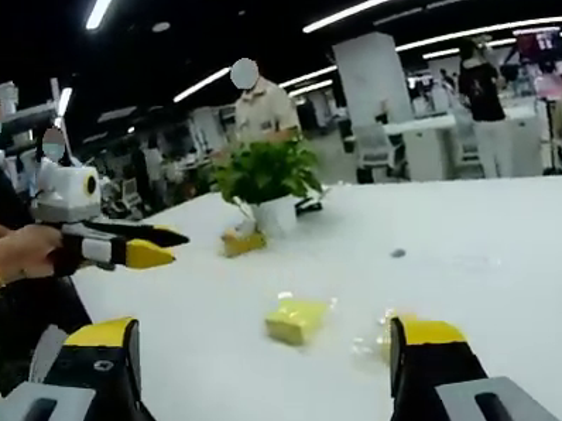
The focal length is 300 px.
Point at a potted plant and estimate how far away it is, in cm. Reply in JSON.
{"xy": [263, 175], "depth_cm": 89.9}
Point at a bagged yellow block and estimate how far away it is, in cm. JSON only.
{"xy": [294, 322], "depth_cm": 46.2}
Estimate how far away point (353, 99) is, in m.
5.64
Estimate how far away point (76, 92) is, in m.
4.10
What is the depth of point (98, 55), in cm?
340.8
